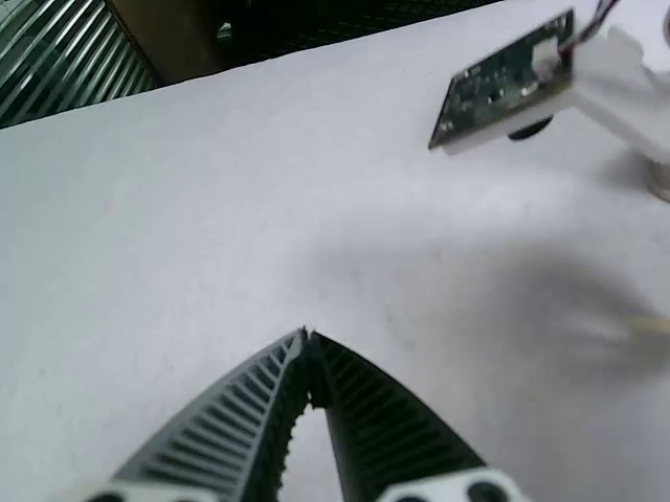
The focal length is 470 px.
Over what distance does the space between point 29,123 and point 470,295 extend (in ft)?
1.441

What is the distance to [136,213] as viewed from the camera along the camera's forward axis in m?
0.319

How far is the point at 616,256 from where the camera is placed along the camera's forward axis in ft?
0.679

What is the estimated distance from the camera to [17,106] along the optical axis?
0.634 meters

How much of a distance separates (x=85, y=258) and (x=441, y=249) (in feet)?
0.726

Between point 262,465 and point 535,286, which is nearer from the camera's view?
point 262,465

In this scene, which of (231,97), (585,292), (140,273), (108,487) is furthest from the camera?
(231,97)

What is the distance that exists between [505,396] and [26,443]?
223mm

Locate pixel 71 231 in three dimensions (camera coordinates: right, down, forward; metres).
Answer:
(-0.173, -0.009, 0.326)

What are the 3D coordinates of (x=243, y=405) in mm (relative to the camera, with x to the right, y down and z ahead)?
(-17, 34, 102)

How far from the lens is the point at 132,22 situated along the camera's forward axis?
86.4cm

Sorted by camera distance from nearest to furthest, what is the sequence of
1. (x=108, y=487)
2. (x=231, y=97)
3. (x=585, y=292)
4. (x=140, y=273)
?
(x=108, y=487) < (x=585, y=292) < (x=140, y=273) < (x=231, y=97)

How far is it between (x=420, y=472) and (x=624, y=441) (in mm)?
125

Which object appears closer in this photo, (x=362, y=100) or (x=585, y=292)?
(x=585, y=292)

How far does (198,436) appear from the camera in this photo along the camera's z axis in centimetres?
9.3

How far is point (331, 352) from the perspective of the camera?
0.126 meters

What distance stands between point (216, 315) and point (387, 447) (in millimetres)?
169

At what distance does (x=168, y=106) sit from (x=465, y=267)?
293 millimetres

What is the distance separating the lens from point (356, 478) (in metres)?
0.089

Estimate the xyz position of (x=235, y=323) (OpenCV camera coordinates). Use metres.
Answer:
(-0.045, 0.040, 0.242)

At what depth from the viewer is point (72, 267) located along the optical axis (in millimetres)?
302

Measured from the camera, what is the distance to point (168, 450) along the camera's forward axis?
0.090 metres

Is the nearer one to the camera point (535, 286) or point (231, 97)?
point (535, 286)
